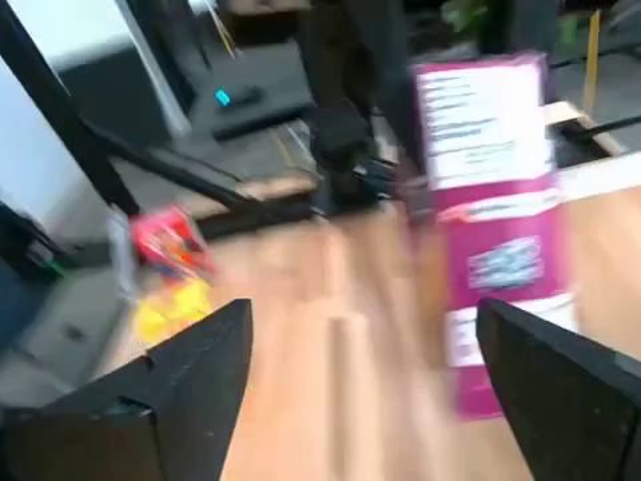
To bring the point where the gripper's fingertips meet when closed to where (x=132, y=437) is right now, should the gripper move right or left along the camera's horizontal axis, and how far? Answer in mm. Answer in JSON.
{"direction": "left", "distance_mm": 36}

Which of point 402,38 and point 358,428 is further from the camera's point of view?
point 358,428

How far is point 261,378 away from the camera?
0.503 meters

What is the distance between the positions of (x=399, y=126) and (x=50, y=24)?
149.10 inches

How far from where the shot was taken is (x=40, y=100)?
23.38 inches

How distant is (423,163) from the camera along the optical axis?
0.145 metres

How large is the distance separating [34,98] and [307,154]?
381mm

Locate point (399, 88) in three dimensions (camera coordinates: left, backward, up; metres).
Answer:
(-0.030, -0.163, 0.057)

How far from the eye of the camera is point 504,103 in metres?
0.137

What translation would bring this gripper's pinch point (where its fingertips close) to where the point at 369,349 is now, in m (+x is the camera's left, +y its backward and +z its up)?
(-0.043, -0.382, -0.105)

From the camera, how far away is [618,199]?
0.351 metres

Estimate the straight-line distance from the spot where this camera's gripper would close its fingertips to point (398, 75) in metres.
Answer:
0.098

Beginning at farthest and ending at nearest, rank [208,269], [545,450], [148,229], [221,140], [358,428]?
[221,140] → [208,269] → [148,229] → [358,428] → [545,450]

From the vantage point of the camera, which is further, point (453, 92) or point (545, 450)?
point (453, 92)

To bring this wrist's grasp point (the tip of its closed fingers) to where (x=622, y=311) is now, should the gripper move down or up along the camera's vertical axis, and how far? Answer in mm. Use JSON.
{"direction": "down", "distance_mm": 28}

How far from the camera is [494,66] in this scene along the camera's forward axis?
0.138 meters

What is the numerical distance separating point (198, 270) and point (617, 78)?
9.233 feet

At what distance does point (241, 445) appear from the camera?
44.5 centimetres

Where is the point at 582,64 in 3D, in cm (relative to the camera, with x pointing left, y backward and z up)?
(-165.6, -267.8, 110.8)

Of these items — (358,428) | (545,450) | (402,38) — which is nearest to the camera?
(545,450)

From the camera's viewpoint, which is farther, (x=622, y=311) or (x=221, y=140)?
(x=221, y=140)

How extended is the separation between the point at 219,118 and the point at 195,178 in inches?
15.67

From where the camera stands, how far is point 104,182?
676mm

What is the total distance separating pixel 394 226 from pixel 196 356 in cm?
59.2

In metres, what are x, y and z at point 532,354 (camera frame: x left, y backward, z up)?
(-0.040, -0.081, -0.022)

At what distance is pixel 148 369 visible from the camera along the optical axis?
0.223 feet

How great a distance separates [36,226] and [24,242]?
0.041m
